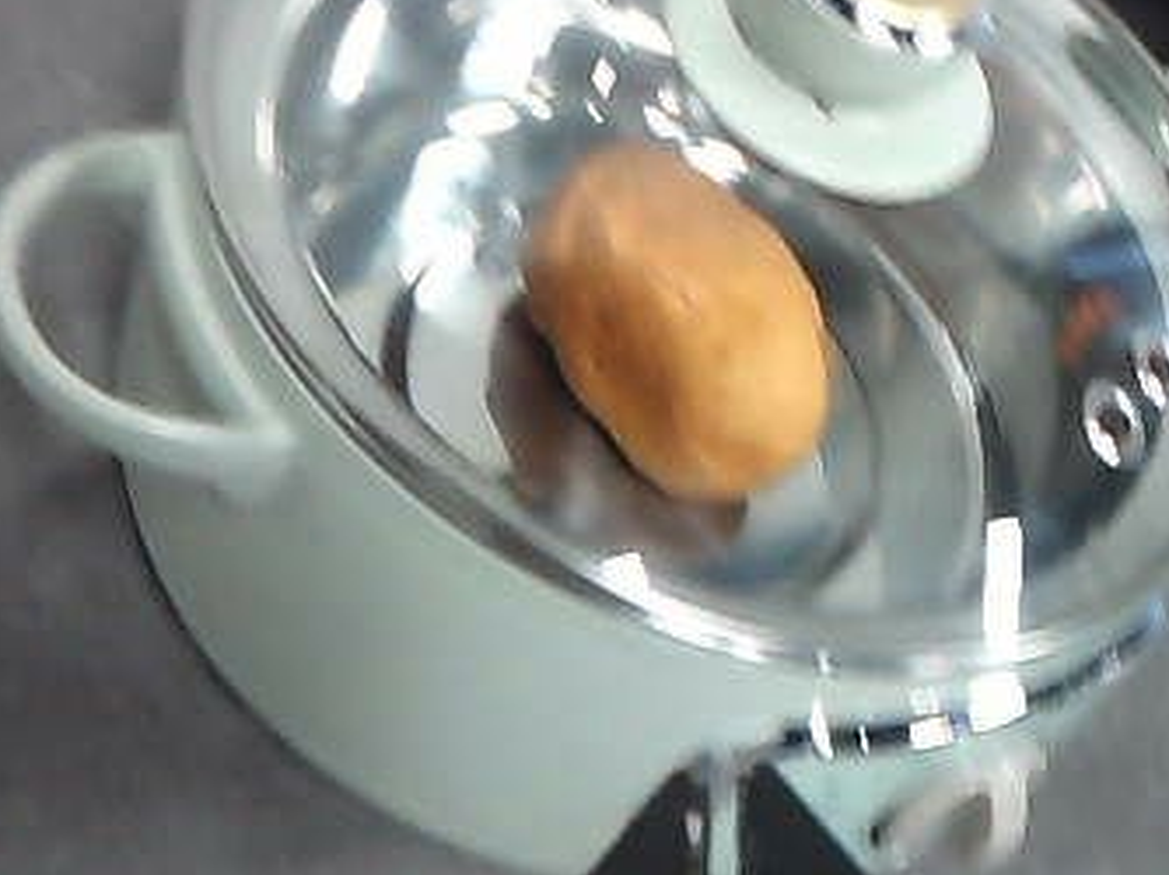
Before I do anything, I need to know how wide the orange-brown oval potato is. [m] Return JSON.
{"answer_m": 0.061}
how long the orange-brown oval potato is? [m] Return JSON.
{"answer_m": 0.086}
